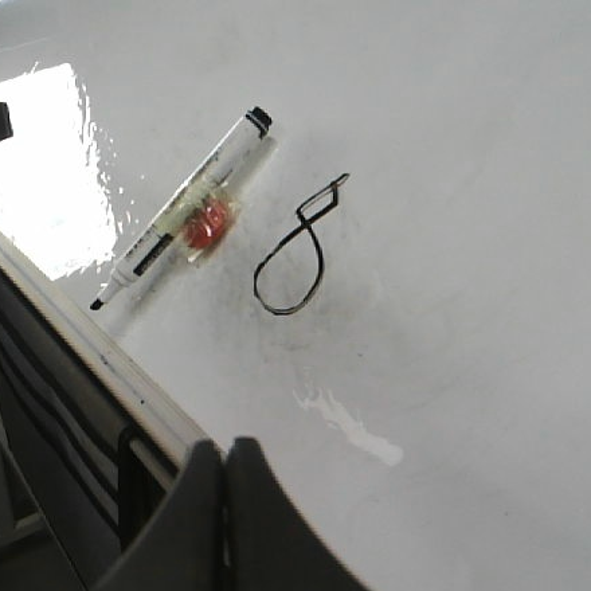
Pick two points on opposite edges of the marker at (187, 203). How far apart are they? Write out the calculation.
True span ≈ 14.7 cm
Edge pixels: (94, 309), (267, 113)
Apparent span = √((267 - 94)² + (309 - 113)²) = 261 px
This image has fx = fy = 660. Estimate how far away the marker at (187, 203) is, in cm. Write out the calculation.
Distance = focal length · true span / apparent span = 660 · 14.7 / 261 = 37.2 cm
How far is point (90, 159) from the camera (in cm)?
48.6
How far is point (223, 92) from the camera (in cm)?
40.3
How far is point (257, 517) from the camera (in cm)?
8.4
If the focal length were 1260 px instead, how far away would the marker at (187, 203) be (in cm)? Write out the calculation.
Distance = focal length · true span / apparent span = 1260 · 14.7 / 261 = 71.0 cm
